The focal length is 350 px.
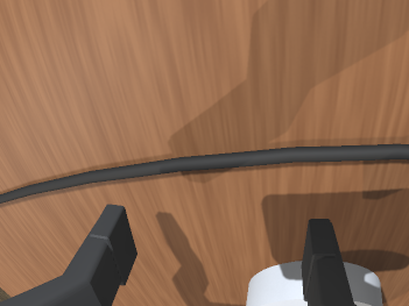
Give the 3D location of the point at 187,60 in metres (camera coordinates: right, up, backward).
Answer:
(-0.005, 0.024, -0.090)

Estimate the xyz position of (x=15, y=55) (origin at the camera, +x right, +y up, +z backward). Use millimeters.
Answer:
(-65, 30, -103)

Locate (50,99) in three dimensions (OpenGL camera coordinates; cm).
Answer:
(-5.4, 1.7, -11.2)

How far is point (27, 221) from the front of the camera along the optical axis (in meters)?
0.183

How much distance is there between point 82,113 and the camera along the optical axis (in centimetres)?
11.3

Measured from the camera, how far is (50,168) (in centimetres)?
14.0

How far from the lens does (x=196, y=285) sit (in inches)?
7.26

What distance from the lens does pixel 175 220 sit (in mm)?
143

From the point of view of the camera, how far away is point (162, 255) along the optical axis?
0.548ft

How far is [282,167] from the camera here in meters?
0.109

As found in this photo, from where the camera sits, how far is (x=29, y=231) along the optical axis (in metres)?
0.192

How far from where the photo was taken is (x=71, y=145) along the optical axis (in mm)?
126
